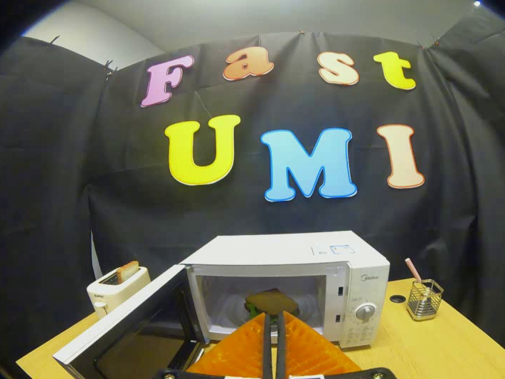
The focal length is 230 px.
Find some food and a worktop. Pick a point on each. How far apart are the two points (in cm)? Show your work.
Food: at (271, 303), depth ~ 54.2 cm
Worktop: at (439, 357), depth ~ 31.5 cm
Gap in the image plane ~ 37.0 cm
Depth gap = 54.2 - 31.5 = 22.7 cm
Total distance = sqrt(gap in the image plane**2 + depth gap**2) = sqrt(37.0**2 + 22.7**2) = 43.4 cm
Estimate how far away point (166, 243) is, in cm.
86.6
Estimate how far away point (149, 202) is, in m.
0.851
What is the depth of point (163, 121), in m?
0.818
